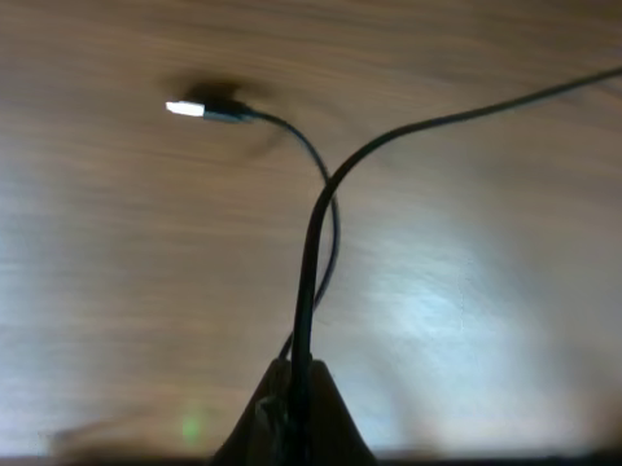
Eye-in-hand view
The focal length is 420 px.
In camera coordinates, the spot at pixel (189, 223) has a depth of 23.0 centimeters.
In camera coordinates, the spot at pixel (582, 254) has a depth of 30.0 centimeters.
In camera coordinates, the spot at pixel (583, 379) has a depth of 37.7 centimeters.
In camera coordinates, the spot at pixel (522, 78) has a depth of 22.7 centimeters.
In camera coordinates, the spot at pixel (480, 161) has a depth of 24.7 centimeters.
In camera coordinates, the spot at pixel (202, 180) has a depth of 22.0 centimeters.
